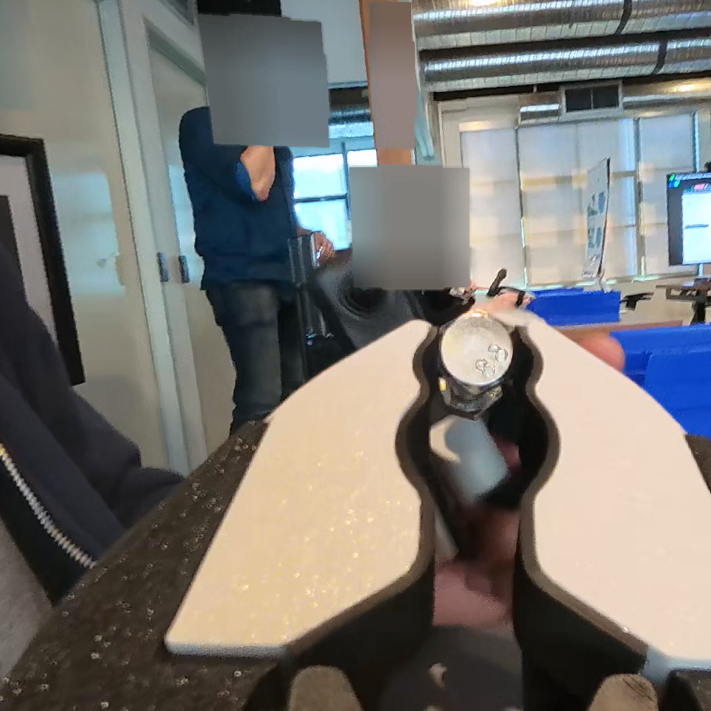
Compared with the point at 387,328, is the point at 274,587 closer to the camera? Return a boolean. true
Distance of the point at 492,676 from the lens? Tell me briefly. Around 10.1 in.
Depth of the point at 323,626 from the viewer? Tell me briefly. Depth: 2.6 in.
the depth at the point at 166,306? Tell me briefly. About 130.9 in.
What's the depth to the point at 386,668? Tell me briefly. Somewhere near 2.9 in.
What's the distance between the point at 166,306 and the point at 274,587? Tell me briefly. I'd say 133.5 in.
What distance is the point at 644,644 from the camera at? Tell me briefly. About 2.3 in.
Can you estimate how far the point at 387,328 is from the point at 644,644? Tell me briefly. About 8.9 in, straight-line.
